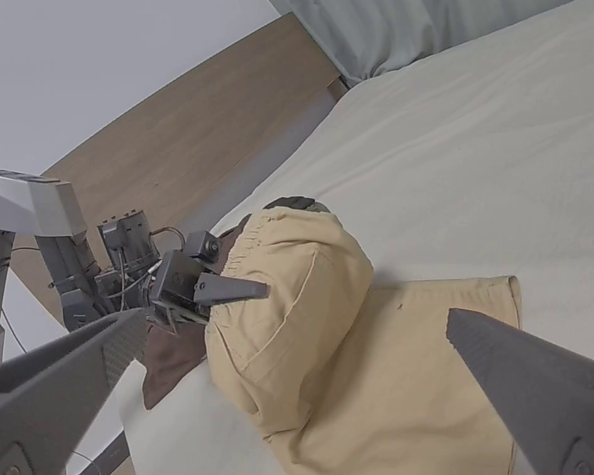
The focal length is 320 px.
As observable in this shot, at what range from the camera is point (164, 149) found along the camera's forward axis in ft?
3.346

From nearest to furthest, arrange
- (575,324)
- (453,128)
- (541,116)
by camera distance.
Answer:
(575,324) < (541,116) < (453,128)

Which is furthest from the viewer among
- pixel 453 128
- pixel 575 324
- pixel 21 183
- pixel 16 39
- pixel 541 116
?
pixel 16 39

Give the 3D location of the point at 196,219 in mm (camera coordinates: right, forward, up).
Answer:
(-340, 1081, 53)

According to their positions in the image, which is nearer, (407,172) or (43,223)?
(43,223)

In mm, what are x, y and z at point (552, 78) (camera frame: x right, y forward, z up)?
(507, 479, 276)

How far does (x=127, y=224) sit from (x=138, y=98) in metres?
0.897

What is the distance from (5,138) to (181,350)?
0.873m

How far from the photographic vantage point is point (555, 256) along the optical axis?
0.966 feet

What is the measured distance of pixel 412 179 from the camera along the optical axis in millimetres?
580

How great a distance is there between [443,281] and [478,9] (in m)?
1.056

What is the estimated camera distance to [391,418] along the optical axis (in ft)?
1.016

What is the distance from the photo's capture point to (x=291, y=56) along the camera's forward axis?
127.3 centimetres

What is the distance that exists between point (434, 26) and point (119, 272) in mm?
1255

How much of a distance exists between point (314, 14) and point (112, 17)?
2.874 ft

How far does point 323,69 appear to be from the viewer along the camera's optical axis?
1.358 meters

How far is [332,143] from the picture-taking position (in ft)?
3.280

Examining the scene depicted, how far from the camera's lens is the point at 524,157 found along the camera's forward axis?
0.416m

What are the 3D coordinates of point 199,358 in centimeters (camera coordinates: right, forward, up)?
(-16.7, 56.6, -21.7)

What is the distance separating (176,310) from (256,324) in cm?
8.4

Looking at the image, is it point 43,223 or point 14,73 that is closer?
point 43,223

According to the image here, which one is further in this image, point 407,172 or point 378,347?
point 407,172

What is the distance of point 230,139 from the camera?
114.2 cm
